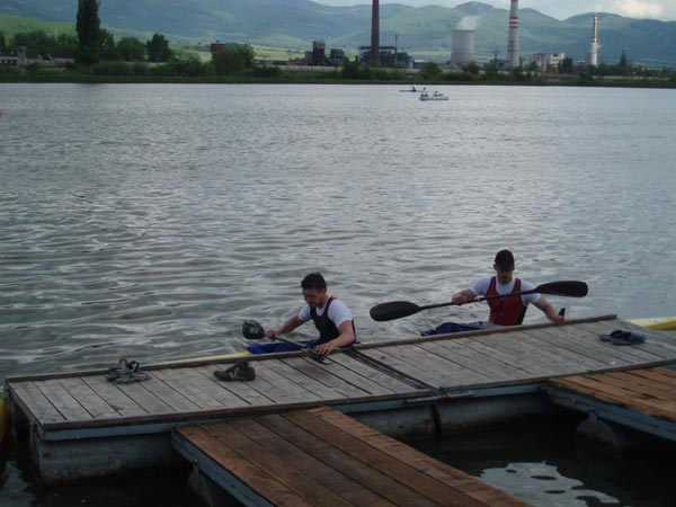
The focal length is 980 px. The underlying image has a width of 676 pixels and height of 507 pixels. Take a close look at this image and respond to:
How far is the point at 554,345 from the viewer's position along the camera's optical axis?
434 inches

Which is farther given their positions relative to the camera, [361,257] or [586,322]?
[361,257]

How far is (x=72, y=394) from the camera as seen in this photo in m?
8.85

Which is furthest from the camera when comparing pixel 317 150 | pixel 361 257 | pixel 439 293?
pixel 317 150

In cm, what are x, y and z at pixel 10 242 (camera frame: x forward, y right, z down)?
(1981, -661, -22)

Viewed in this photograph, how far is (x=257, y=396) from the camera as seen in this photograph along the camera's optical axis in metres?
9.04

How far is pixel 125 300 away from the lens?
15508 mm

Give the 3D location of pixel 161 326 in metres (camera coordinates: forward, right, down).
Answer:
(14.19, -2.55, 1.05)

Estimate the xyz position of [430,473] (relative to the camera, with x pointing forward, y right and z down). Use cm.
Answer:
(765, 73, 172)

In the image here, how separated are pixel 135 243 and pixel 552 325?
35.2ft

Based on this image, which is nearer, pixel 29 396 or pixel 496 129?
pixel 29 396

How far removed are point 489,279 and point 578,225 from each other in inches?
501

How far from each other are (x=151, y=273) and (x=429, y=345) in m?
7.88

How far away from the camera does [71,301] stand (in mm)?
15398

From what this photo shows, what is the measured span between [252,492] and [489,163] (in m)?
33.7

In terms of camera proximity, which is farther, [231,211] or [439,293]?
[231,211]

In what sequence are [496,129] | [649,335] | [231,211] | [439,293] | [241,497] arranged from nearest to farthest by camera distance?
[241,497], [649,335], [439,293], [231,211], [496,129]

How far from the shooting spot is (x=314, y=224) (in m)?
23.0

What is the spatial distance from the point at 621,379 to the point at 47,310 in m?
8.80

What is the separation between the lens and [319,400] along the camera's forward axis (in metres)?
9.02

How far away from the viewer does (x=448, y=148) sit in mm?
47312

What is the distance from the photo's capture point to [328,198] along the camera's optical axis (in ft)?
90.9

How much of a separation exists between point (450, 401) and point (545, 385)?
1.05m
